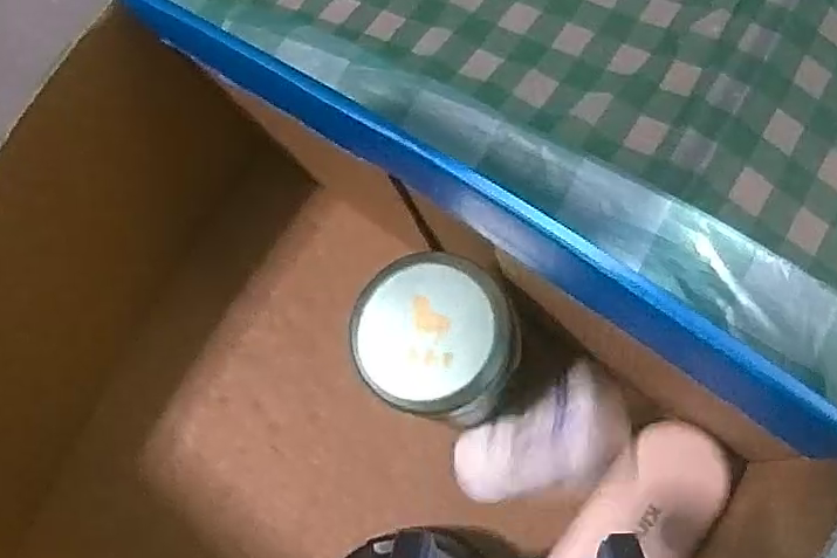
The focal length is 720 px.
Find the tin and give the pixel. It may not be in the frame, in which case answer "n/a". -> column 432, row 339
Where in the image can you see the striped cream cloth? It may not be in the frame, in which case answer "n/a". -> n/a
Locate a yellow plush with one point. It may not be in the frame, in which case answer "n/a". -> n/a
